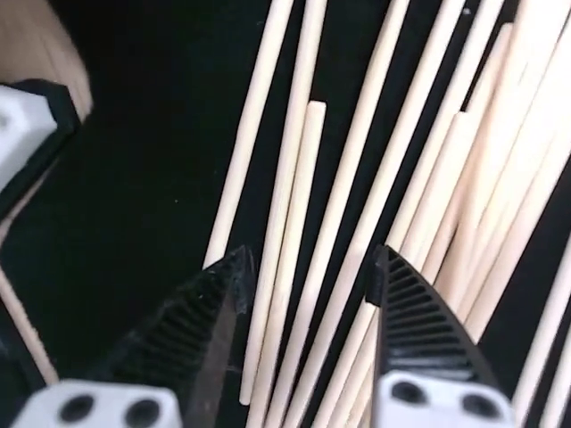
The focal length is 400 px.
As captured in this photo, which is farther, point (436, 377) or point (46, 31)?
point (46, 31)

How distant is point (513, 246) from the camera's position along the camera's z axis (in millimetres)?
135

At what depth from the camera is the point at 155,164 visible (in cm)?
12.9

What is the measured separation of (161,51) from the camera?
0.392ft

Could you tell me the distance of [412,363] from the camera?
0.084 meters

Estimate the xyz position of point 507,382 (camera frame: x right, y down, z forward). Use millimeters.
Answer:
(85, 66, 153)

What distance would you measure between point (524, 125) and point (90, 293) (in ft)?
0.499

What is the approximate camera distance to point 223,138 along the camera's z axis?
0.417 feet

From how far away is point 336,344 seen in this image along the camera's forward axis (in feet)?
0.489

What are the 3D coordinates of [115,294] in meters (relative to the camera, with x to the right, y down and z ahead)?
(-0.058, 0.030, 0.142)

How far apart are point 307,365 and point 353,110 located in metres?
0.092

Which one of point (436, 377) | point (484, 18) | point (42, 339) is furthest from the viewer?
point (42, 339)

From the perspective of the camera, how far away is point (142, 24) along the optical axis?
0.117 metres

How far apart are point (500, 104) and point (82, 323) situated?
0.156 m

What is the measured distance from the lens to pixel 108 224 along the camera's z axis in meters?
0.135

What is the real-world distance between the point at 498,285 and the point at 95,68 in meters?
0.147

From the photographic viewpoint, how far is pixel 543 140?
125mm

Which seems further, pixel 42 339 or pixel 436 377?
pixel 42 339

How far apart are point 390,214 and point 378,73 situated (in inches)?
1.77

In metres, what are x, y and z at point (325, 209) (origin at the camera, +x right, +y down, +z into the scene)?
(0.015, 0.001, 0.134)

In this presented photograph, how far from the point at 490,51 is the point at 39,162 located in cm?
13.9

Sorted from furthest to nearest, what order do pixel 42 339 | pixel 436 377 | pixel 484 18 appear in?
pixel 42 339 → pixel 484 18 → pixel 436 377

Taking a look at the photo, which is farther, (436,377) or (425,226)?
(425,226)
